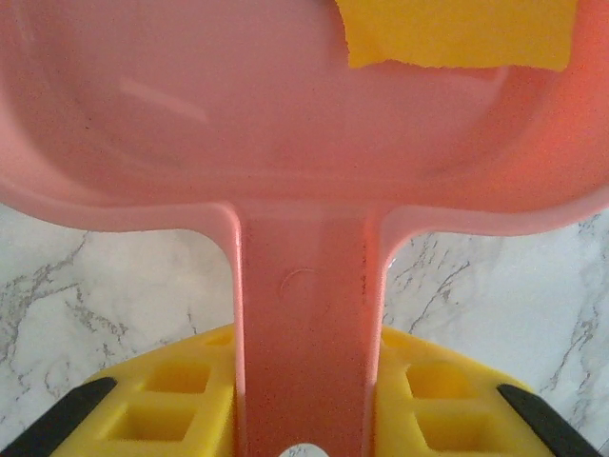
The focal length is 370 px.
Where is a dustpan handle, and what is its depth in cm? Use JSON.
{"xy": [309, 278], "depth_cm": 6.7}
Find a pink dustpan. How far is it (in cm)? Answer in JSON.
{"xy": [219, 119], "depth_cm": 9.0}
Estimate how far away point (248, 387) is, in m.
0.070
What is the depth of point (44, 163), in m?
0.070
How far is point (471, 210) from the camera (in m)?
0.062
